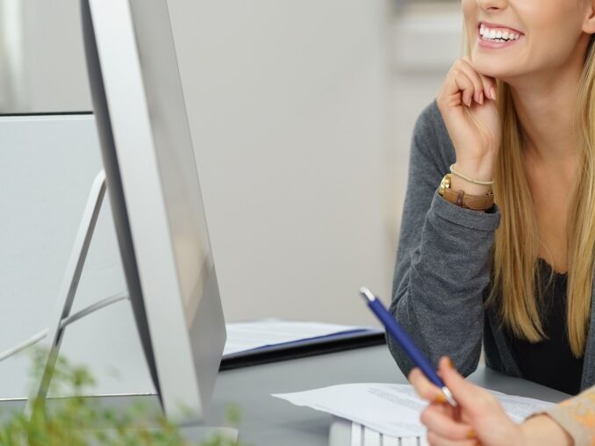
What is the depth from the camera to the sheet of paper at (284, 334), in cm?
285.9
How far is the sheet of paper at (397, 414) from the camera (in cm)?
253.5
